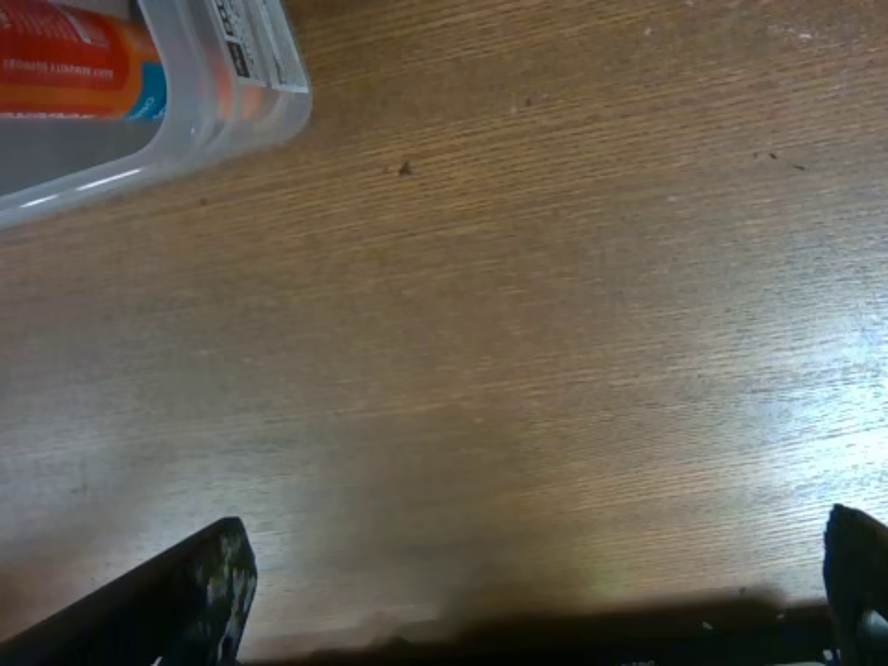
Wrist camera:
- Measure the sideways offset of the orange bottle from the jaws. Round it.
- 4 inches left.
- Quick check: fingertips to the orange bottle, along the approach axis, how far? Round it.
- Approximately 3 inches.
